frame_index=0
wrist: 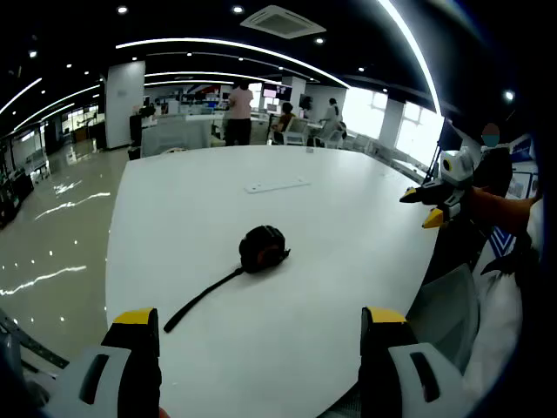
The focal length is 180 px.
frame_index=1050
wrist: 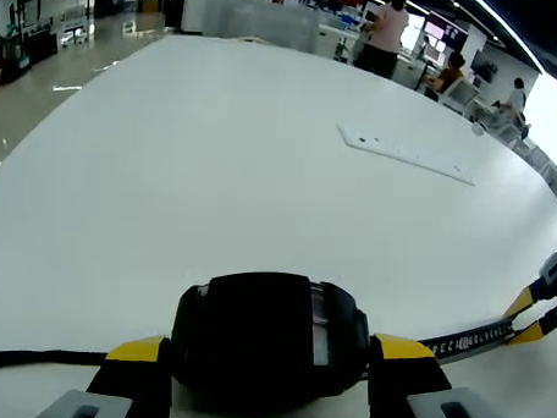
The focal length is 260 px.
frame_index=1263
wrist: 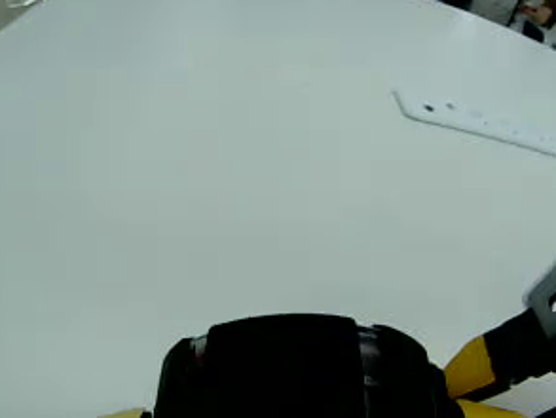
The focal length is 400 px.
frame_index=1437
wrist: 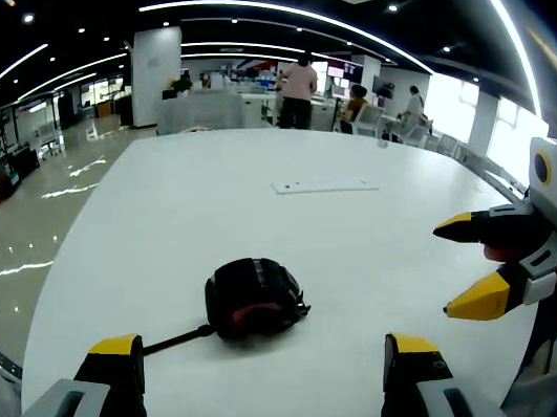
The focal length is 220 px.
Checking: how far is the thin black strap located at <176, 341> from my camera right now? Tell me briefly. Approximately 0.183m.
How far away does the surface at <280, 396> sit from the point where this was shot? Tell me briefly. It's about 0.150m away.
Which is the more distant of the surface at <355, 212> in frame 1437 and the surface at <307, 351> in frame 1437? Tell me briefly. The surface at <355, 212> in frame 1437 is deeper.
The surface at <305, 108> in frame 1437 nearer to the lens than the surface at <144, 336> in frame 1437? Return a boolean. false
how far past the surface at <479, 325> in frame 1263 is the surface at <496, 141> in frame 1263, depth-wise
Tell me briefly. Roughly 0.154m.
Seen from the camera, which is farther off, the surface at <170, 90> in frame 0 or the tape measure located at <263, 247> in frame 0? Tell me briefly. The more distant is the surface at <170, 90> in frame 0.
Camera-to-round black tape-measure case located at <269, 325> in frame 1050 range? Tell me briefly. Maybe 0.073m.
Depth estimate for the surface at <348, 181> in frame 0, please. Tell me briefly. It's roughly 0.889m from the lens.
